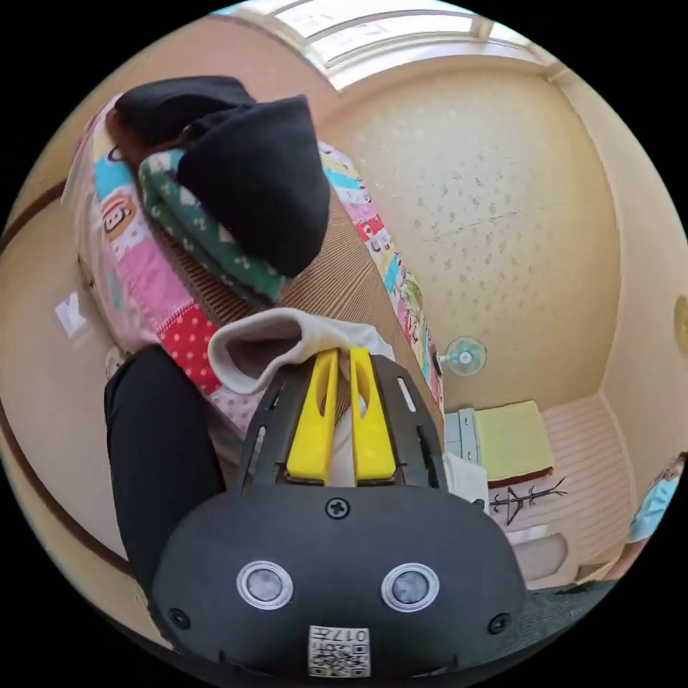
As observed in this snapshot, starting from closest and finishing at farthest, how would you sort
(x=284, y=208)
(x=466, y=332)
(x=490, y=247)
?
(x=284, y=208), (x=490, y=247), (x=466, y=332)

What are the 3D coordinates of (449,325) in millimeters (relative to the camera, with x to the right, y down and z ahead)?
(1024, -247, 1817)

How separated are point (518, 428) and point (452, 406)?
94.1 cm

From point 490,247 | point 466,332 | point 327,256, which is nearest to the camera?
point 327,256

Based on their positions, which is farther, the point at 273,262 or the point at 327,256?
the point at 327,256

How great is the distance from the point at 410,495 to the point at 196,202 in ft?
1.050

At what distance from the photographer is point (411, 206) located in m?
1.320

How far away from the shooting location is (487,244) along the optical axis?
4.197 feet

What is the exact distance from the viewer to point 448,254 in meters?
1.451

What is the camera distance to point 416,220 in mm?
1377

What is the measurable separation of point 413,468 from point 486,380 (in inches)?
102.98

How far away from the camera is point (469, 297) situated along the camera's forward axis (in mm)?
1596

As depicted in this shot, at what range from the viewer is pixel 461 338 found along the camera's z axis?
164.9 cm

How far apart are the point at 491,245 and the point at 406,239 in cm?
73.5

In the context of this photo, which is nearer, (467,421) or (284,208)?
(284,208)

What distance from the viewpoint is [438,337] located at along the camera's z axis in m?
1.923

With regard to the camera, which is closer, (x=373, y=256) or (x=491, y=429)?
(x=373, y=256)

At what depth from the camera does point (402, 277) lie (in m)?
1.502

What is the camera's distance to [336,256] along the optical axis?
63.4 centimetres

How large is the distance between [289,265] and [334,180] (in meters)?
0.970

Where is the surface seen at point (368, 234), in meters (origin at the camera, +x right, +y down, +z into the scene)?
(0.128, -0.644, 1.017)

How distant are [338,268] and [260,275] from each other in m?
0.439

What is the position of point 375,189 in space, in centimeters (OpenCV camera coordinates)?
(24.8, -129.2, 131.2)
